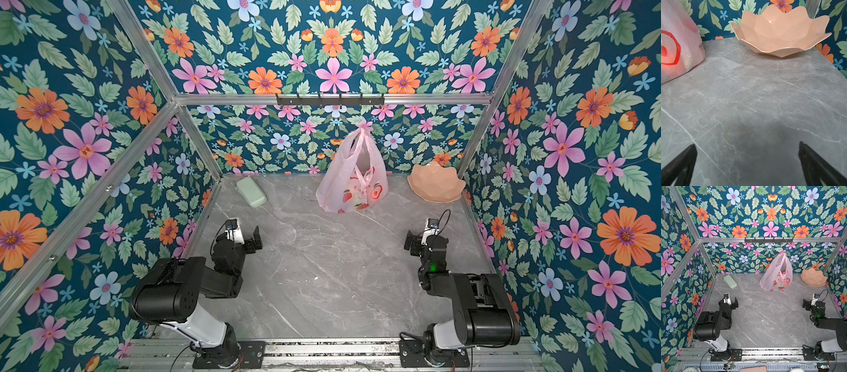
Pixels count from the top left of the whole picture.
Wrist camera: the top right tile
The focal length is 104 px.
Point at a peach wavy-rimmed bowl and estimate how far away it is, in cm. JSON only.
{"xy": [780, 32], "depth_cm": 35.3}
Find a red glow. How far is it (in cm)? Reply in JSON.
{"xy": [667, 62], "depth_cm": 23.3}
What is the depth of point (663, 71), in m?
0.24
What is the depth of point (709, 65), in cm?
29.5
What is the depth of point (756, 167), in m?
0.14
